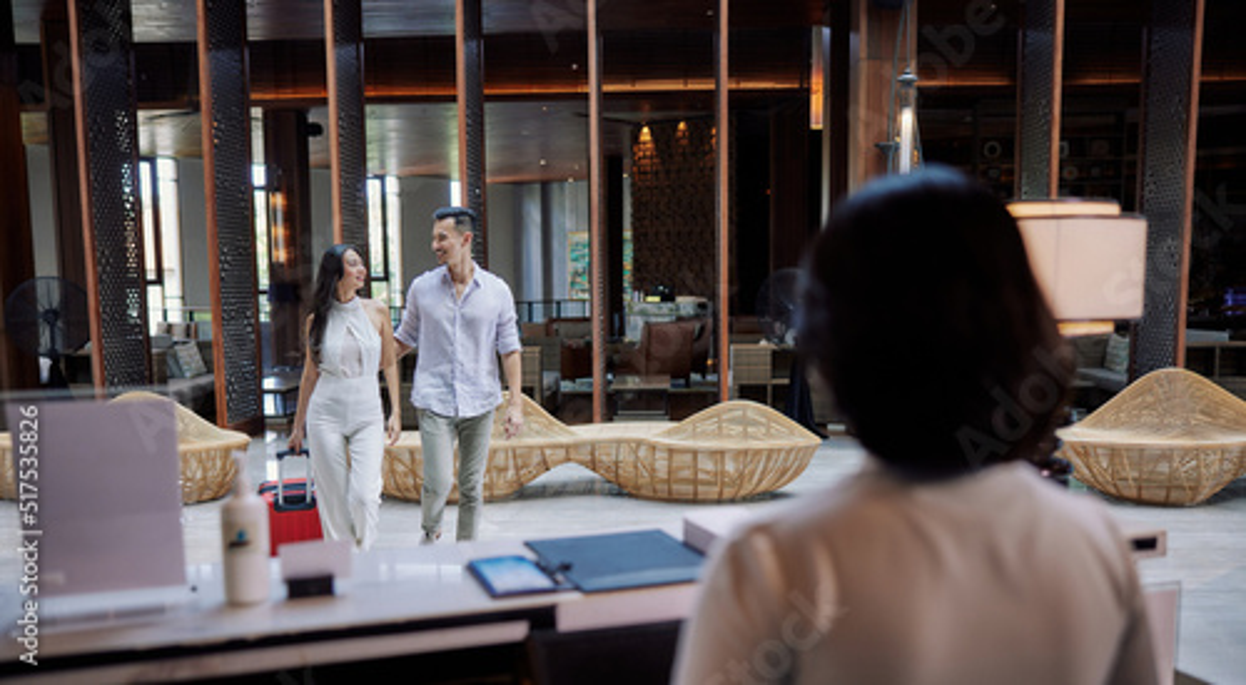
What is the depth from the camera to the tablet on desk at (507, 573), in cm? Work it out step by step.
Edges: (467, 565), (559, 588)
Actual span parallel to the image plane ≈ 17.3 cm
Span in pixels = √((559 - 467)² + (588 - 565)²) = 95 px
Focal length ≈ 870 px
Depth = focal length × actual span / span in pixels = 870 × 17.3 / 95 = 158.4 cm
